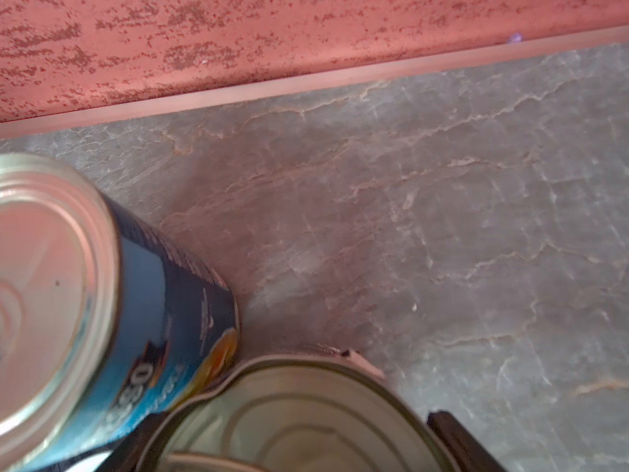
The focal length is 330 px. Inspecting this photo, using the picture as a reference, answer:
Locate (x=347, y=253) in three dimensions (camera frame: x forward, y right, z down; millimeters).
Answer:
(195, 19, 10)

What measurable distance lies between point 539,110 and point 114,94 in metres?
0.305

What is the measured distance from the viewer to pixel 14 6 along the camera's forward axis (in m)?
0.192

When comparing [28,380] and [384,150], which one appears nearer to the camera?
[28,380]

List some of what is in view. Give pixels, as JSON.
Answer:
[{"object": "red-labelled can", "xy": [289, 456]}]

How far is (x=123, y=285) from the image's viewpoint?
8.3 centimetres

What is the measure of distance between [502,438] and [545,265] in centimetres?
8.6

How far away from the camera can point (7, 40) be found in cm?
21.0

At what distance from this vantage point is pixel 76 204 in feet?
0.296

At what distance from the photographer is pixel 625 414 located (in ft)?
0.533

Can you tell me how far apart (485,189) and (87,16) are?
0.263 m

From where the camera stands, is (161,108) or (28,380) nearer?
(28,380)

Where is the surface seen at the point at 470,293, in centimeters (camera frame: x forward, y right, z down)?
(18.4, 8.4, 2.9)

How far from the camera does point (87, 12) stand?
0.658 ft

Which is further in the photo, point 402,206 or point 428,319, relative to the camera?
point 402,206

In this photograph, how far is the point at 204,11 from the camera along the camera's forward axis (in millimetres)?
210

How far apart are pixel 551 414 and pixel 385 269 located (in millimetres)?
100

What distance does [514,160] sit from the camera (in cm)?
20.5
